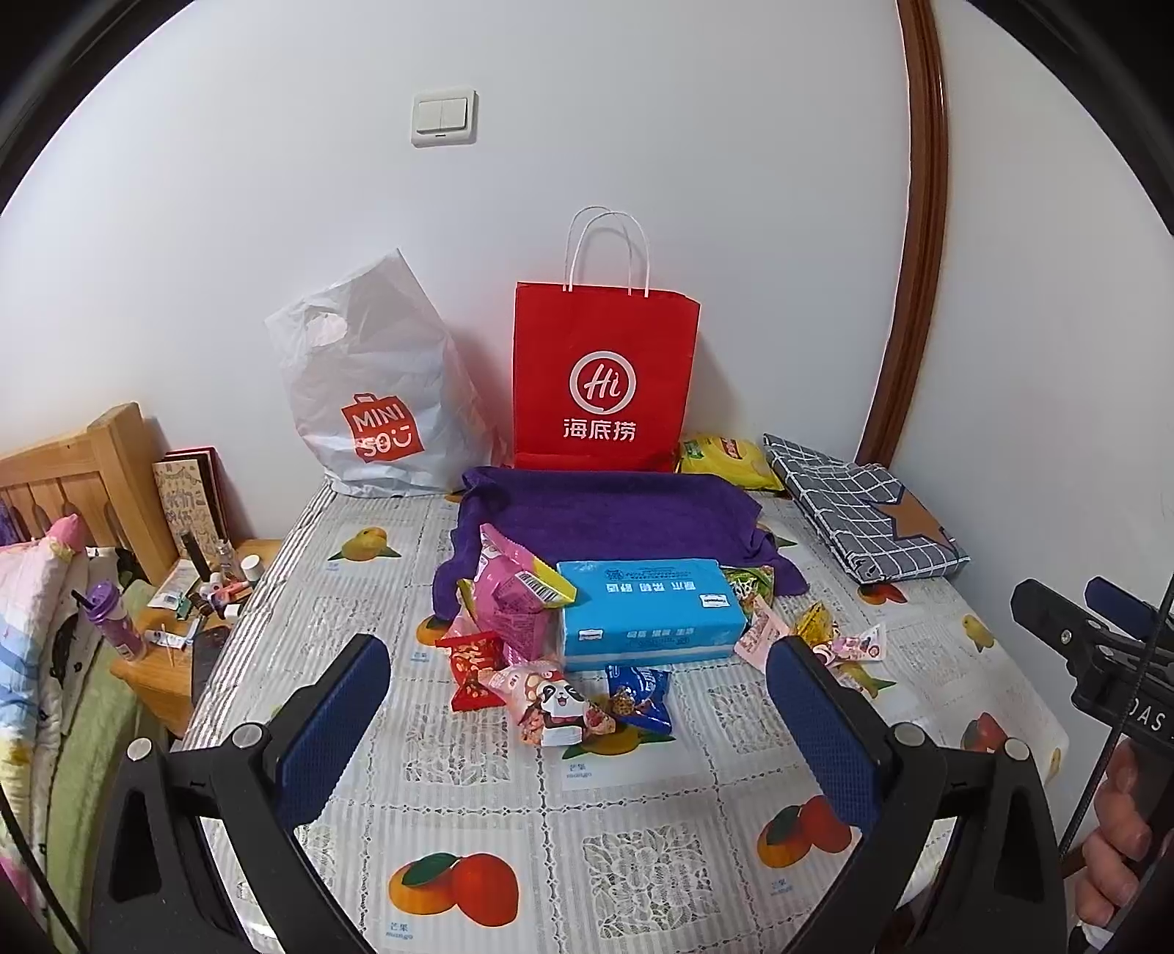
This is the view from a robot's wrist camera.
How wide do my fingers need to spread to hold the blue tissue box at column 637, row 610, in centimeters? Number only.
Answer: 9
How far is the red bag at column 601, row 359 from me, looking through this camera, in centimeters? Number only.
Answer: 54
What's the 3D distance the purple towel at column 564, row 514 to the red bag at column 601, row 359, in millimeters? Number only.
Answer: 200
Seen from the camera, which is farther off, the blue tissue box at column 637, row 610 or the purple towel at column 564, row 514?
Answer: purple towel
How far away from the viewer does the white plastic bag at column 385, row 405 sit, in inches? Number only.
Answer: 20
